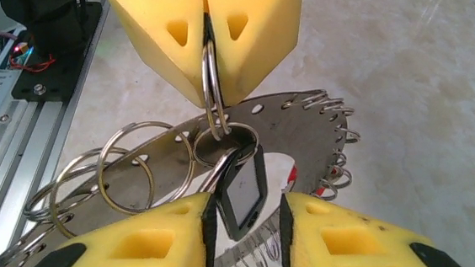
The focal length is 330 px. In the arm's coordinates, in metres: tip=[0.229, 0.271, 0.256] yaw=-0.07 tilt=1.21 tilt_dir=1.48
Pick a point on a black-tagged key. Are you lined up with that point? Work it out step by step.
Black-tagged key: pixel (240, 192)
Going straight down, the gripper lands: below the picture
Gap right in the picture ≈ -0.001 m
Gap up in the picture ≈ 0.021 m
Picture right, in the arm's axes = (cos(yaw), sin(yaw)) = (cos(-0.07), sin(-0.07)) = (0.998, -0.070)
Picture up, in the arm's axes = (-sin(yaw), cos(yaw)) = (0.070, 0.998)
Move = gap right × picture right + gap up × picture up = -0.001 × (0.998, -0.070) + 0.021 × (0.070, 0.998) = (0.000, 0.021) m
Target = tip + move = (0.229, 0.271) + (0.000, 0.021) = (0.229, 0.292) m
Distance to move = √(0.000² + 0.021²) = 0.021 m
Lined up (within 0.02 m)? 0.021 ≥ 0.02, so no
